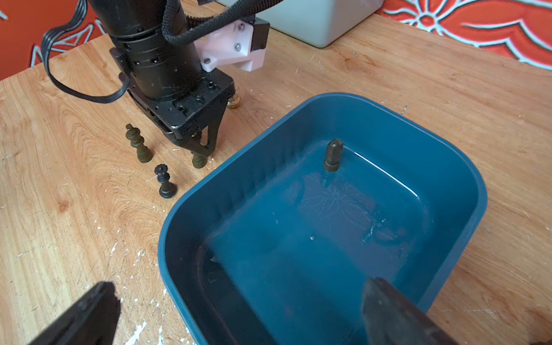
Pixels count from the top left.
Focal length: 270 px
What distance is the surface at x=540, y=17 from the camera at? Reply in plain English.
Looks like 16.5 inches.
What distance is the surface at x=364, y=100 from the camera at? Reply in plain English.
Looks like 11.3 inches.
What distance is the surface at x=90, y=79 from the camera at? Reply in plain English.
Looks like 16.4 inches.
